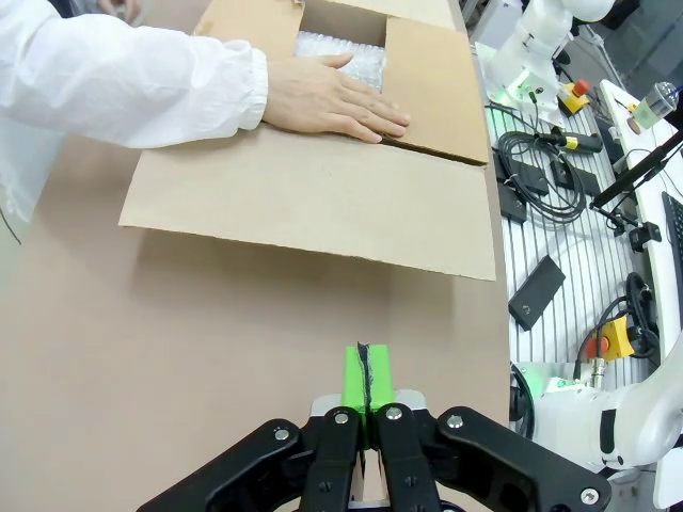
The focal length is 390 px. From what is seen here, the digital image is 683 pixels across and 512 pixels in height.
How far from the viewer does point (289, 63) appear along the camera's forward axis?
0.34 metres

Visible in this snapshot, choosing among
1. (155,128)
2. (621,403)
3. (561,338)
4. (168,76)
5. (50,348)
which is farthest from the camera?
(561,338)

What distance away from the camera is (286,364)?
0.37 m

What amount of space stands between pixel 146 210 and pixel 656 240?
988mm

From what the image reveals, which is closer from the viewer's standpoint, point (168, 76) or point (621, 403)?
point (168, 76)

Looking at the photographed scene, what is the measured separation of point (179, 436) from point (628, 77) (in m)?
4.02

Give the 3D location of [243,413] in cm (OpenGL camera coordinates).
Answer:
(-9.1, -14.7, -34.3)

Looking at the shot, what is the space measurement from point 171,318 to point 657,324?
0.90 metres

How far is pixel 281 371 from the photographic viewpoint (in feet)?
1.20

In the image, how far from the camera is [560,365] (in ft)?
1.91

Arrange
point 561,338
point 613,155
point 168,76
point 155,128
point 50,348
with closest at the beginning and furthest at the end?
point 168,76, point 155,128, point 50,348, point 561,338, point 613,155

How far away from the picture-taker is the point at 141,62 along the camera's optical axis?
0.824 ft

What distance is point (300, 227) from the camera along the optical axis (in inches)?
12.33

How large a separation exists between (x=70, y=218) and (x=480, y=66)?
92.9 cm

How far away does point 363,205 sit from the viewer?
1.096ft

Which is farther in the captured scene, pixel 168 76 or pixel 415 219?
pixel 415 219

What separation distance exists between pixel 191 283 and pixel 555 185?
29.67 inches

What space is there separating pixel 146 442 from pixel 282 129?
328 millimetres

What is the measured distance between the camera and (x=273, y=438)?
9.4cm

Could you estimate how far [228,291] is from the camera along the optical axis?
0.39 meters

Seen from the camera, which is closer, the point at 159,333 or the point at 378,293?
the point at 159,333

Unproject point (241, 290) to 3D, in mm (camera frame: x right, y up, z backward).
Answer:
(-100, -31, -388)

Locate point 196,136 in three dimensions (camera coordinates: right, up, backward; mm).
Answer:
(-122, 106, -305)
